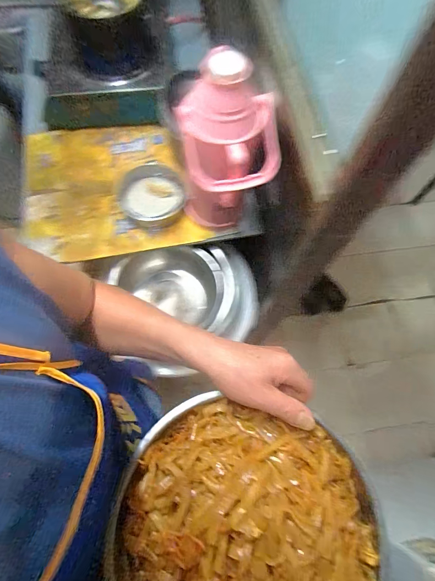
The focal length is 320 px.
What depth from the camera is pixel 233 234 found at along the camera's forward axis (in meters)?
0.812

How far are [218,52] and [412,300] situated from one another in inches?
62.66

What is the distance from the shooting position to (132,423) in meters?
0.415

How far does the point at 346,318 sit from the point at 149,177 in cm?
126.4

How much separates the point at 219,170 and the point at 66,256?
43.2cm

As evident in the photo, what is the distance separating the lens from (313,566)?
0.277 meters

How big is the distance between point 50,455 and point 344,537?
274mm

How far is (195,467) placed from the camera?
0.312m

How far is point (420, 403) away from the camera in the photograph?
146.7 cm

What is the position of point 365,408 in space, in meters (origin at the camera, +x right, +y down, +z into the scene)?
(0.697, 0.552, 1.502)

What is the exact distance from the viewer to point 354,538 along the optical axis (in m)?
0.304

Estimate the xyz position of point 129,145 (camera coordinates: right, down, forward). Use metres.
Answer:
(-0.244, -0.399, 0.881)

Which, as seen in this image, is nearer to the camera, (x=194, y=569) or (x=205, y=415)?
(x=194, y=569)

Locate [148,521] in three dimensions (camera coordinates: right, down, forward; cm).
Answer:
(-6.8, 22.7, 31.4)

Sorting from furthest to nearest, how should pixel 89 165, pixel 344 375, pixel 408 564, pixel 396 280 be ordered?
pixel 396 280 > pixel 344 375 > pixel 89 165 > pixel 408 564

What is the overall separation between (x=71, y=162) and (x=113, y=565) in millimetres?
875

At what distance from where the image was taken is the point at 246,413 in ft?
1.173

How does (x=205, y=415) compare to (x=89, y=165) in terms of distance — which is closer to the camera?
(x=205, y=415)

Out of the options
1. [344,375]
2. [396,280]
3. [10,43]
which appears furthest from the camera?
[396,280]

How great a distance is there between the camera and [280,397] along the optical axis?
32.3 centimetres

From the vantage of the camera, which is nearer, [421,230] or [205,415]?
[205,415]

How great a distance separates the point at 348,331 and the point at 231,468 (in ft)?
4.906

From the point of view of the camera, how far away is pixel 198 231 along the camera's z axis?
793mm
